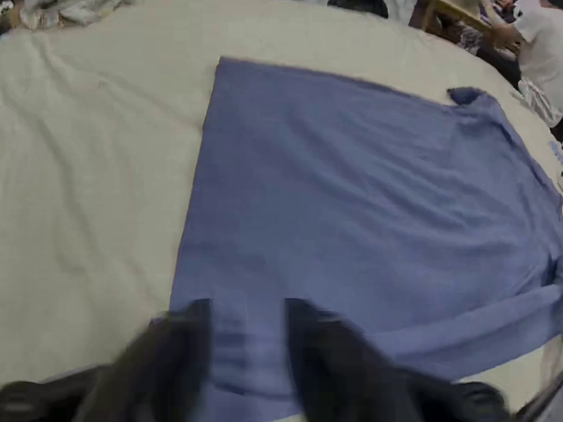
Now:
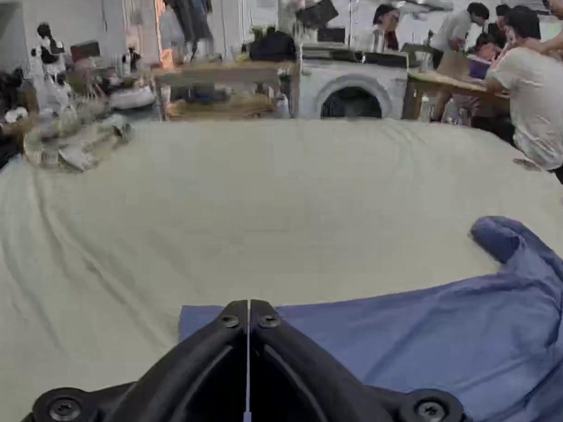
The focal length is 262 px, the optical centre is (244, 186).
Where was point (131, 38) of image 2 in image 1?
out of view
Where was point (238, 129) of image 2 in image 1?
out of view
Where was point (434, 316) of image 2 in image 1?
[427, 155]
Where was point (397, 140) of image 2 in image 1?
[400, 36]
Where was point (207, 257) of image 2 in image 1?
[216, 75]
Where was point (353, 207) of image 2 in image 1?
[354, 64]
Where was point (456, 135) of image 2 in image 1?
[458, 53]
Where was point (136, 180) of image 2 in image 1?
[141, 27]
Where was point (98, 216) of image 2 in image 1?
[104, 52]
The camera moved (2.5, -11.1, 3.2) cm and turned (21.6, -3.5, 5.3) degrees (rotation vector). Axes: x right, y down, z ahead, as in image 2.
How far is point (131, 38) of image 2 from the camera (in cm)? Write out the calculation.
Match in image 1: out of view, so can't triangulate
Estimated depth ≈ 486.8 cm
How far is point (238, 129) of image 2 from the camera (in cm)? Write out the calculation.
Match in image 1: out of view, so can't triangulate
Estimated depth ≈ 83.2 cm
